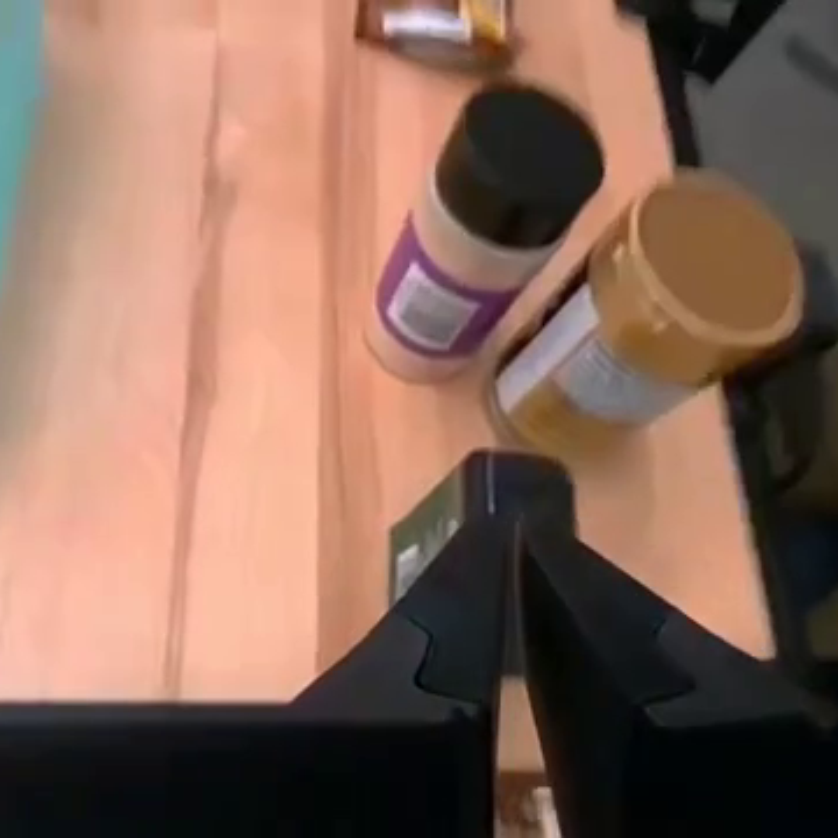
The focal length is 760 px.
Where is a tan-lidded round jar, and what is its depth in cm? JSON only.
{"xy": [641, 320], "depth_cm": 21.0}
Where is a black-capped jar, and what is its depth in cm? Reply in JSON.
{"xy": [478, 233], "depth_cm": 21.5}
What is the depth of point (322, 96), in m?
0.334
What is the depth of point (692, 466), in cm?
32.4
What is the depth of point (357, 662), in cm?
6.5
